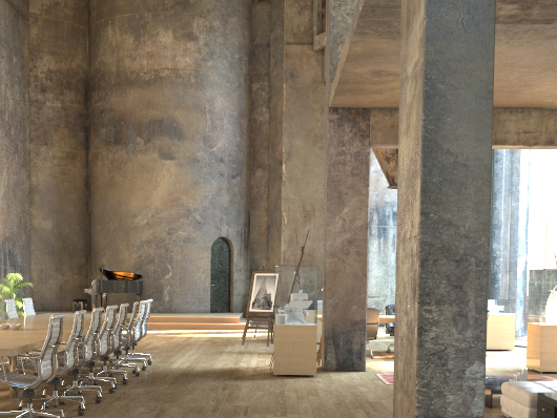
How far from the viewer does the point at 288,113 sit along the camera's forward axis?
20.8 metres

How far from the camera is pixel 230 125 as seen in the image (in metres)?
28.2

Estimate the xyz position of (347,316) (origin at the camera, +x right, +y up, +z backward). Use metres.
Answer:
(1.02, -1.59, -13.57)

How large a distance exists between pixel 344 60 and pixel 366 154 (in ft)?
9.83

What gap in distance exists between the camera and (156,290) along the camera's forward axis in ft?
88.4

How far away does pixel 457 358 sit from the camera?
5.91 meters

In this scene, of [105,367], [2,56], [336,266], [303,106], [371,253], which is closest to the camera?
[105,367]

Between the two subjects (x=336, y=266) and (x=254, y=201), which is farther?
(x=254, y=201)

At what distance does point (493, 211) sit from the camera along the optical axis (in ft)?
93.5

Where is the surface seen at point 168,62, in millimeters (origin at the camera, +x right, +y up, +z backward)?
(-3179, 4166, -27457)

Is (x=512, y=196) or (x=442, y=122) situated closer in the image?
(x=442, y=122)

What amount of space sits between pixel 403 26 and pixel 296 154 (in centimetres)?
1369

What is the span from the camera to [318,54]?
20.9 metres

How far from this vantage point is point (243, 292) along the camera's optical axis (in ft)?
93.2

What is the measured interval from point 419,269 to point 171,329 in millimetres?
19025

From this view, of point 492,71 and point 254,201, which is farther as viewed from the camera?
point 254,201

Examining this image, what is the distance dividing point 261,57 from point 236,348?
13706 mm

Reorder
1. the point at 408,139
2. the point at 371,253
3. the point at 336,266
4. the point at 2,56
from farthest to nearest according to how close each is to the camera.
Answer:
1. the point at 371,253
2. the point at 2,56
3. the point at 336,266
4. the point at 408,139

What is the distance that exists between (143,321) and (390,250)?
14.3 m

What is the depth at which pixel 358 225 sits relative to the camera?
13.7 m

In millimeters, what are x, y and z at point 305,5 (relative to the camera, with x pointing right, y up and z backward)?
(574, 4384, -21104)

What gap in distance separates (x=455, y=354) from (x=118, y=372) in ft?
21.5

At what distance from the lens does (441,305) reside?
19.5 feet
